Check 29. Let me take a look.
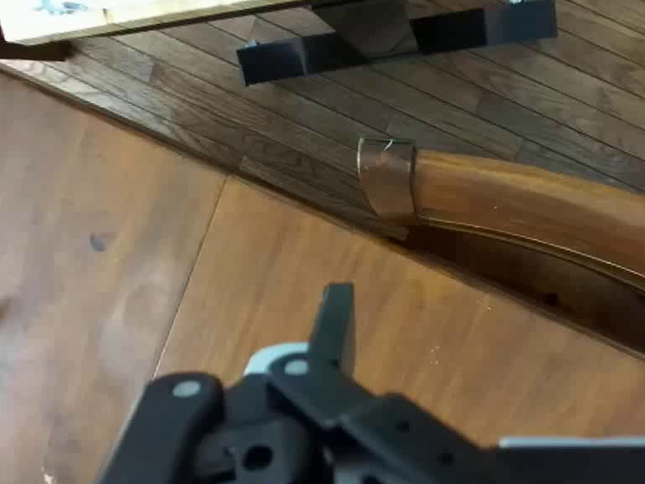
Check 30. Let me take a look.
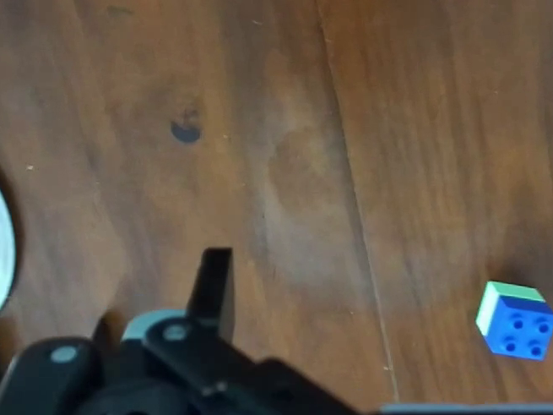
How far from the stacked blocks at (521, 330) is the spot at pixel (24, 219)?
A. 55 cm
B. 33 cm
B. 33 cm
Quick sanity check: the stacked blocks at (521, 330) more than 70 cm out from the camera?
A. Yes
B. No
B. No
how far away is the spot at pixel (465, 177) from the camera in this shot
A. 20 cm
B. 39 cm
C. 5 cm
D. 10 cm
B. 39 cm
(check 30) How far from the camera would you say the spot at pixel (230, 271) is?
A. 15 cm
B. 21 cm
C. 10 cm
A. 15 cm
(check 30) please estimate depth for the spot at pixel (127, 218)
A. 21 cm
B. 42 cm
B. 42 cm
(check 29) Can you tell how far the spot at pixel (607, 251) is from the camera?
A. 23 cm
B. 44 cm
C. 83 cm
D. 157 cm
B. 44 cm
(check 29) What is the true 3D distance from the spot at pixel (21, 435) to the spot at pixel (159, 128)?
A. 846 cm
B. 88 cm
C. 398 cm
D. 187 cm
B. 88 cm
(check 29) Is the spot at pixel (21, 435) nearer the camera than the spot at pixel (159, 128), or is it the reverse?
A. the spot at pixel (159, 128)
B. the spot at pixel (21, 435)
B. the spot at pixel (21, 435)
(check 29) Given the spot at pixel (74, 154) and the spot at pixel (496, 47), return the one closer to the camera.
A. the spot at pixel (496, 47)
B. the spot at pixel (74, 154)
B. the spot at pixel (74, 154)
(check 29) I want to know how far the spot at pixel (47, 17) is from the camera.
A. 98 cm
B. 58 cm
B. 58 cm
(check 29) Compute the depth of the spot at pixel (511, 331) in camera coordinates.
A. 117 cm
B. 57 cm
B. 57 cm
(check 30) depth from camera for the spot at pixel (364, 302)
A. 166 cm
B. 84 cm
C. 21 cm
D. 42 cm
D. 42 cm
